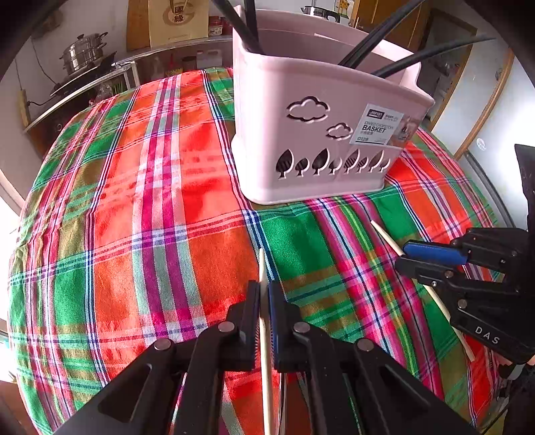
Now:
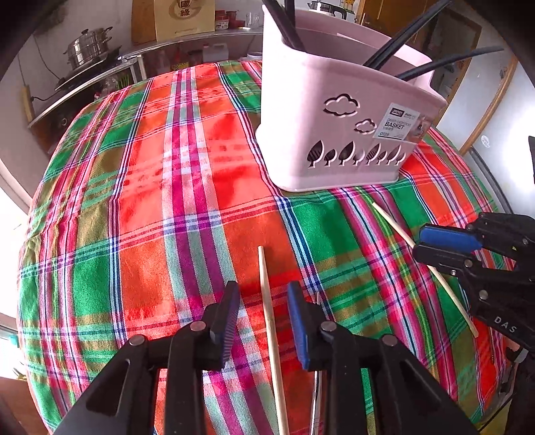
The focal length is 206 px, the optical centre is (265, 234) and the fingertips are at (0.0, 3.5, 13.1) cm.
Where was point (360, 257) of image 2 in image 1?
[334, 274]
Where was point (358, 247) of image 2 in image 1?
[333, 264]
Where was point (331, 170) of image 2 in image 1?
[306, 180]
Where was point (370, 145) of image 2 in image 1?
[348, 152]
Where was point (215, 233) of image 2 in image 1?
[180, 248]
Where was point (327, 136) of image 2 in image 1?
[296, 144]
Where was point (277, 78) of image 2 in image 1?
[241, 85]
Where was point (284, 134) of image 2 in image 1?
[250, 144]
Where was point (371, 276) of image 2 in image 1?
[346, 295]
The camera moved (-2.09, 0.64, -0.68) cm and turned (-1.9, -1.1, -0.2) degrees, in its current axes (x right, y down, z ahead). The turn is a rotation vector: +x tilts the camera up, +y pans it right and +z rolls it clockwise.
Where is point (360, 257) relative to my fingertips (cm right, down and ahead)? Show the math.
Same point in image 1: (334, 274)
Lens distortion: too large to triangulate
Estimated depth ~ 14.2 cm
Right of the camera ~ 7.1 cm
Down from the camera ~ 1.8 cm
From the fingertips = (right, down, depth) - fingertips = (7.1, 1.8, 14.2) - (0.0, 3.5, 13.1) = (7.1, -1.7, 1.1) cm
If I closed now, would that point be between the fingertips? no
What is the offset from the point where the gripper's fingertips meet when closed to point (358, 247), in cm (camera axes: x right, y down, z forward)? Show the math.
Same point in image 1: (333, 264)
Lens distortion: too large to triangulate
Estimated depth ~ 14.6 cm
Right of the camera ~ 7.1 cm
Down from the camera ~ 1.0 cm
From the fingertips = (right, down, depth) - fingertips = (7.1, 1.0, 14.6) - (0.0, 3.5, 13.1) = (7.1, -2.5, 1.5) cm
If I closed now, would that point be between the fingertips? no
